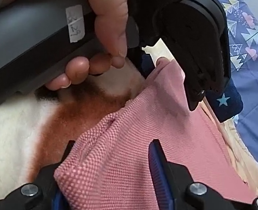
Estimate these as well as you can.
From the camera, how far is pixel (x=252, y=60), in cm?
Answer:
roughly 104.6 cm
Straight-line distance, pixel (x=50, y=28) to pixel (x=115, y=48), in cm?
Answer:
roughly 3.9 cm
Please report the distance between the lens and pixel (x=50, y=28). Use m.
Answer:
roughly 0.088 m
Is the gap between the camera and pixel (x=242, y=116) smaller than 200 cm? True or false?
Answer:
true
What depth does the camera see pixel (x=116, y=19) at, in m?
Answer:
roughly 0.104 m
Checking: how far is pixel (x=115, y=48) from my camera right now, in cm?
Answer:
roughly 11.7 cm
